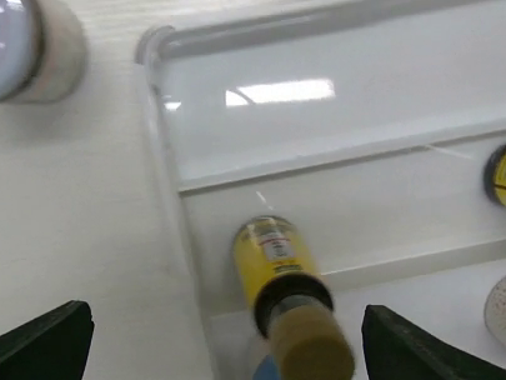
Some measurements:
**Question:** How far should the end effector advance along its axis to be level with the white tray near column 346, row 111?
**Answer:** 175 millimetres.

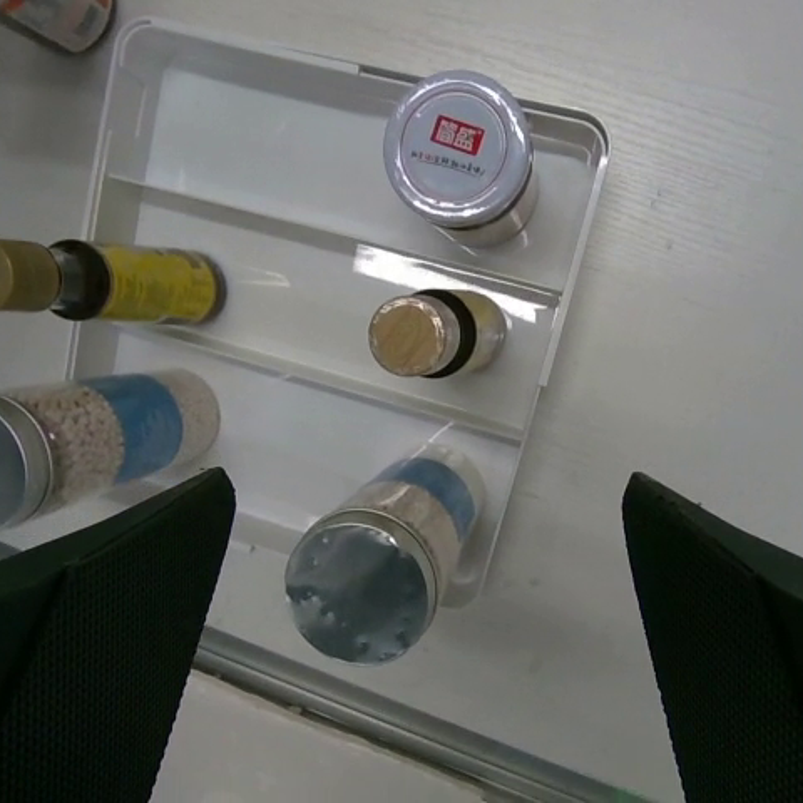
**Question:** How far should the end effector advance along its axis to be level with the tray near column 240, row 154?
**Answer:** 274 millimetres.

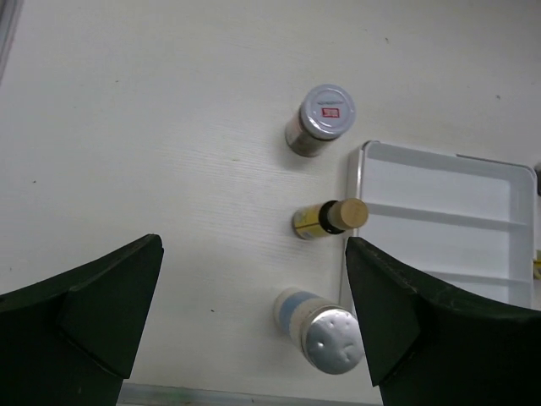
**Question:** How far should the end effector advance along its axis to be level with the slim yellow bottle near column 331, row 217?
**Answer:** 117 millimetres.

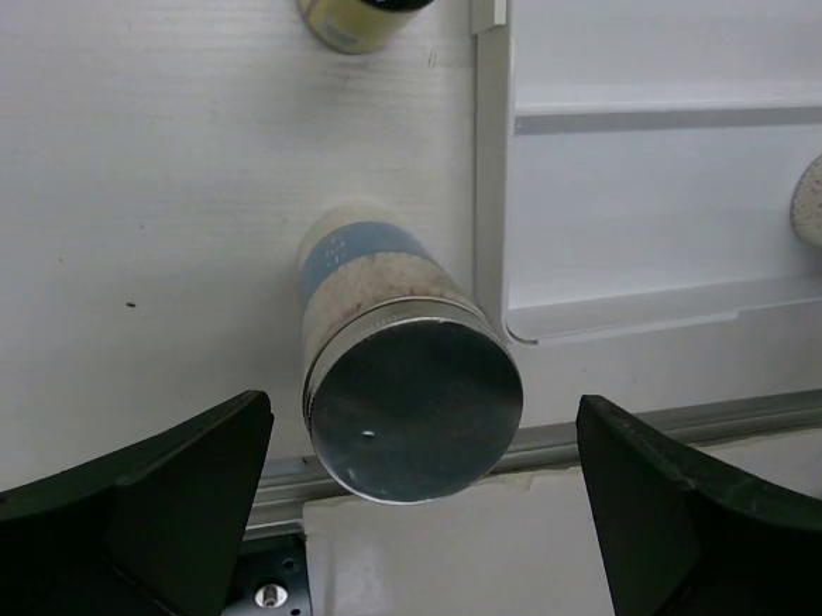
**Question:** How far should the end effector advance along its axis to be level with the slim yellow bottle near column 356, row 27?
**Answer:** 108 millimetres.

